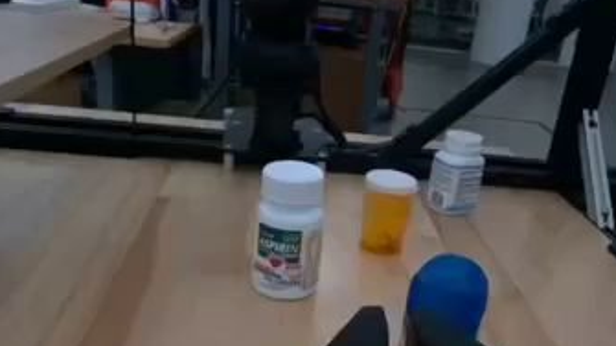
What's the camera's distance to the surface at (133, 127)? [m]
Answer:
0.748 metres.
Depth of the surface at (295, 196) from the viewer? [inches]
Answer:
16.1 inches.
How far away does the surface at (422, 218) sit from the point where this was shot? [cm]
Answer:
61.9 centimetres.
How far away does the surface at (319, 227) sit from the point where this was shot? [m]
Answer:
0.425 metres.
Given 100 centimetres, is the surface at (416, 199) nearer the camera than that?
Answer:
Yes.
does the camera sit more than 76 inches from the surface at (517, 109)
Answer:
Yes.
